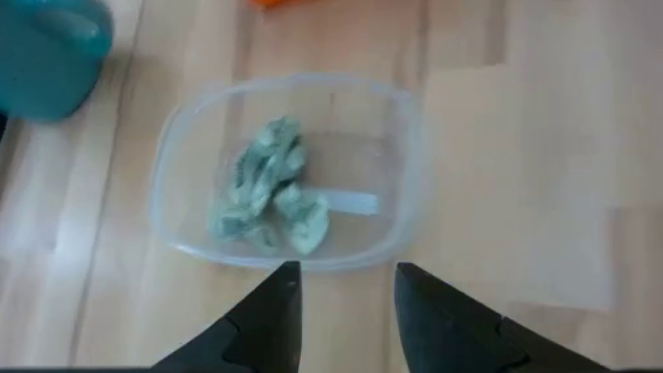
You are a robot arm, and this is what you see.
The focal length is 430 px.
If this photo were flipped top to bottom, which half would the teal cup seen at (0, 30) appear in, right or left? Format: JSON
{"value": "left"}

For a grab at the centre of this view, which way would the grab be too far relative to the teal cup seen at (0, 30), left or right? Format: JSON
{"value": "right"}

